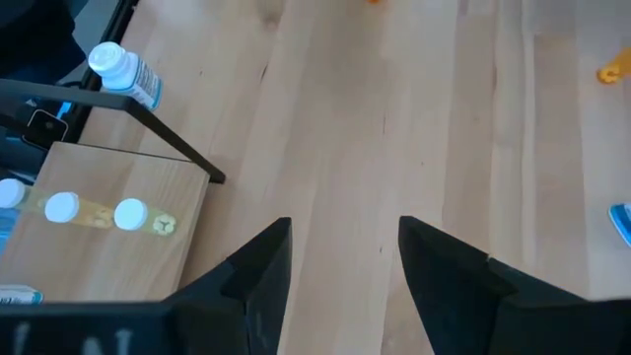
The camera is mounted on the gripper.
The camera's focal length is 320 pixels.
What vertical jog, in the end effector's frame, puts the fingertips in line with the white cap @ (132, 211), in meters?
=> The up/down move of the end effector in its own frame that lines it up with the white cap @ (132, 211) is 0.068 meters down.
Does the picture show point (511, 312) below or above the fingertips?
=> In the picture, point (511, 312) is below the fingertips.
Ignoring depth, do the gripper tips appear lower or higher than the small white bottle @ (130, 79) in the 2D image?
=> In the 2D image, the gripper tips appear lower than the small white bottle @ (130, 79).
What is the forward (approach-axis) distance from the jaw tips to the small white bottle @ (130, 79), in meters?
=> 0.294 meters ahead.
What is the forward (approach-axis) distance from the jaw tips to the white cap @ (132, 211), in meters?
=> 0.146 meters ahead.
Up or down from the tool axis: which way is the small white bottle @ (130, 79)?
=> To aim directly at the small white bottle @ (130, 79), the end effector must shift, in its own frame, up.
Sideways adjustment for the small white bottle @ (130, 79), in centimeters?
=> 22.7 centimeters left to line up with the small white bottle @ (130, 79).
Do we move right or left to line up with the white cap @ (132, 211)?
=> Confirmed: left.
